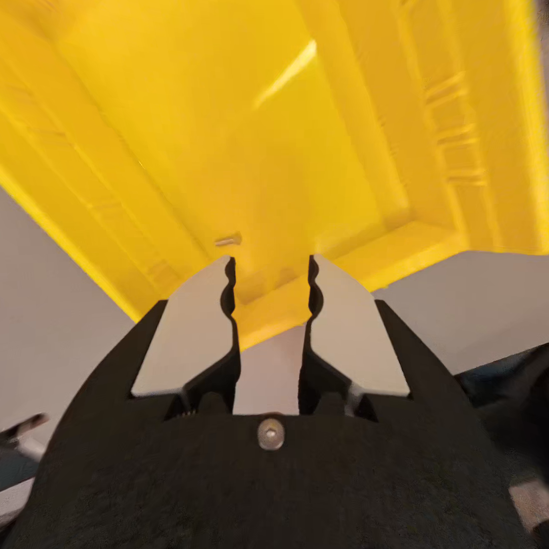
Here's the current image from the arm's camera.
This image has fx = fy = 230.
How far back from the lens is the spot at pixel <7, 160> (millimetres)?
108 millimetres

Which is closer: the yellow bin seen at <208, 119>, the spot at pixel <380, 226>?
the yellow bin seen at <208, 119>

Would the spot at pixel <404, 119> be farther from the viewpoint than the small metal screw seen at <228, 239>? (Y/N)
N

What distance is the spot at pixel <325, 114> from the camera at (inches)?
7.0 inches

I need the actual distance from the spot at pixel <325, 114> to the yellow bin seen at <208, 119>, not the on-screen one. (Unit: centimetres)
9.1 centimetres

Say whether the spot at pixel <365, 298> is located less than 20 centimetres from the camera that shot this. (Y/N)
Y

